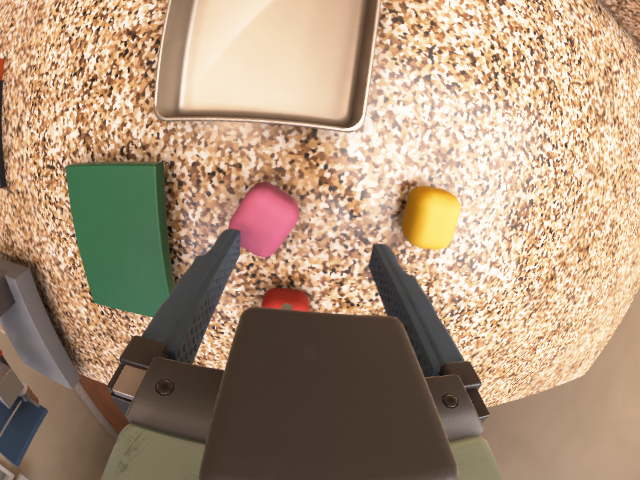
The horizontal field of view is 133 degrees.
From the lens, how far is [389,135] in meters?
0.184

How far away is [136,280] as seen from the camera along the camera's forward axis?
0.199m

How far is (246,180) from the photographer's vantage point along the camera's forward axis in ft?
0.635

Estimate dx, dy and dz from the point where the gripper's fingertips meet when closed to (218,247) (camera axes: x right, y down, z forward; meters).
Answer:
(-0.044, -0.001, -0.033)

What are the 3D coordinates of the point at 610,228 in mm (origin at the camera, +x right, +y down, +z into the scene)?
(397, -16, 225)

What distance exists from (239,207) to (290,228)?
1.43 inches

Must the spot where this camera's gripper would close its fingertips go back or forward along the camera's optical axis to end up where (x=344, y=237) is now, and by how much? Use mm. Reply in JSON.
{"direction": "forward", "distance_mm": 47}

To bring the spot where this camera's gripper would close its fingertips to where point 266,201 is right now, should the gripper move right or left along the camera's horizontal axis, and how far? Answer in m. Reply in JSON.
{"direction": "left", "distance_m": 0.025}

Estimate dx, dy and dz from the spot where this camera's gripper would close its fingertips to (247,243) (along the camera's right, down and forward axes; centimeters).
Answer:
(-3.9, -0.3, 0.9)

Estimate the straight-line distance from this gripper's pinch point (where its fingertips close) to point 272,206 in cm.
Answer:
3.4

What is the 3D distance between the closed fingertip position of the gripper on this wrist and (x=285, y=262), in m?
0.059

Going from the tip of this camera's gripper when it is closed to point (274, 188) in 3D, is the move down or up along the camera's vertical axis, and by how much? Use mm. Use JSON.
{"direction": "up", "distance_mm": 39}

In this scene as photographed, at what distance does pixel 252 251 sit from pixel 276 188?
45 millimetres

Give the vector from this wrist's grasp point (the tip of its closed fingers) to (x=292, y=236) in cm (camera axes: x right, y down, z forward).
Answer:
(-1.3, -0.8, 4.5)

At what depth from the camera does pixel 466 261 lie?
230mm

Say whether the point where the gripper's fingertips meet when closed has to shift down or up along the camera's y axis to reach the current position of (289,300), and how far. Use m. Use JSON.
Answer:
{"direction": "down", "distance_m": 0.042}

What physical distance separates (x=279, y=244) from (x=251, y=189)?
0.135 feet

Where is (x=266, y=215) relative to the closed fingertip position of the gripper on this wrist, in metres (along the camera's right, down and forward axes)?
(-0.025, -0.021, 0.001)

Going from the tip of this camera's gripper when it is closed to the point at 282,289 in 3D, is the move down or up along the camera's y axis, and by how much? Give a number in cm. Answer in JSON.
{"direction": "down", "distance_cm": 3.5}

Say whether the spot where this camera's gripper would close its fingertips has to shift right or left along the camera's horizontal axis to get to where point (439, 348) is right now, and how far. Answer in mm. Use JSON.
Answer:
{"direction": "right", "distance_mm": 50}
